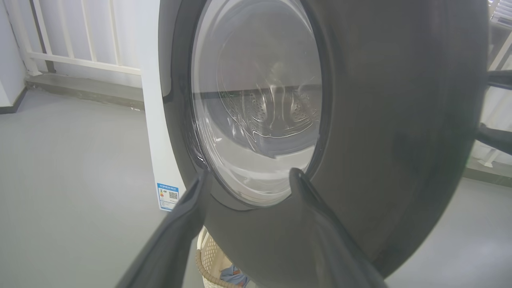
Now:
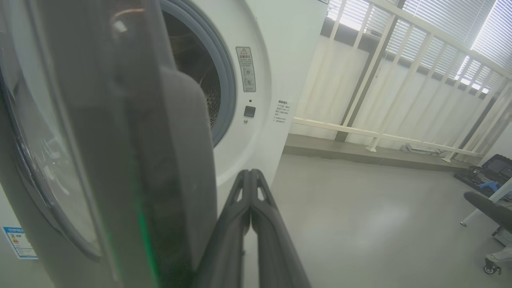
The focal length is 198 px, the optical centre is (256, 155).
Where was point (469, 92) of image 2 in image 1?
out of view
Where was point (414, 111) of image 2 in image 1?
out of view
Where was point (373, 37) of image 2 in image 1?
[500, 27]
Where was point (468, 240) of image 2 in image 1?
out of view
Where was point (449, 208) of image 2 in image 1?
out of view
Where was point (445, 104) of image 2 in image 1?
out of view
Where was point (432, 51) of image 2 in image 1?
out of view
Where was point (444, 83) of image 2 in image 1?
out of view
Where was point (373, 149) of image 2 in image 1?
[489, 163]
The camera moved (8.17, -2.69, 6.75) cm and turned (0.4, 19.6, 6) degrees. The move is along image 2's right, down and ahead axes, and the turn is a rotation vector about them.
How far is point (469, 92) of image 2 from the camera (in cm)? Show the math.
Same point in image 1: out of view, so can't triangulate
Depth by eye ≈ 159.5 cm
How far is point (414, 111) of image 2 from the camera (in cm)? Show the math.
Same point in image 1: out of view, so can't triangulate
Depth by eye ≈ 160.2 cm
